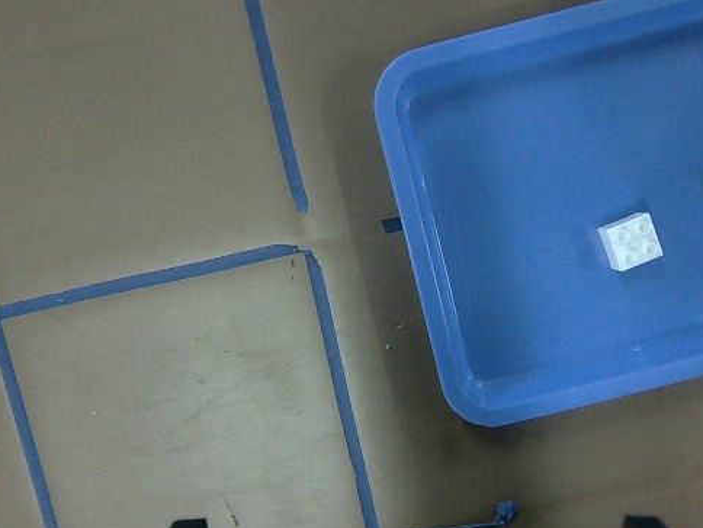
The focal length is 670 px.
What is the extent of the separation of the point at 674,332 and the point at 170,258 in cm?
38.1

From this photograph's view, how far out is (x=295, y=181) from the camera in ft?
1.627

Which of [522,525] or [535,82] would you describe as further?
[522,525]

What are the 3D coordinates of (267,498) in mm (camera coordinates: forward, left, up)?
(517, 64, -181)

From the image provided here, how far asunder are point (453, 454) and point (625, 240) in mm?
203

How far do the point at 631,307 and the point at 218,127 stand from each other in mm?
333

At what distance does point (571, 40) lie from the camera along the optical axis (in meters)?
0.465

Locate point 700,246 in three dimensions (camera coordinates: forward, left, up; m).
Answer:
(0.496, -0.260, 0.013)

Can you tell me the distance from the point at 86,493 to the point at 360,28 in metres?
0.405

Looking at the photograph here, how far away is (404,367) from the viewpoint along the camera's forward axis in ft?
1.664

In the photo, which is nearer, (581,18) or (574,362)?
(581,18)

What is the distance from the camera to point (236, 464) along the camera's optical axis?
20.26 inches

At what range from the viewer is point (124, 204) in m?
0.498

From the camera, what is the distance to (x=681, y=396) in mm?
507

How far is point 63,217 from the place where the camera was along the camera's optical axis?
0.499 meters

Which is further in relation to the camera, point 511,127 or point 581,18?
point 511,127

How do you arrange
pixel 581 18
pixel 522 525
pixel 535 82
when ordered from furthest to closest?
pixel 522 525
pixel 535 82
pixel 581 18

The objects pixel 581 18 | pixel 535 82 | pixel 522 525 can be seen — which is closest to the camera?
pixel 581 18

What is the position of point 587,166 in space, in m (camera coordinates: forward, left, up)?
(0.491, -0.173, 0.071)

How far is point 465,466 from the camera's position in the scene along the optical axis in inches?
20.22

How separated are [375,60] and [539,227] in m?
0.170

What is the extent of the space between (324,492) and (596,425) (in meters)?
0.215

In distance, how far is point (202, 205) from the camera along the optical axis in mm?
498
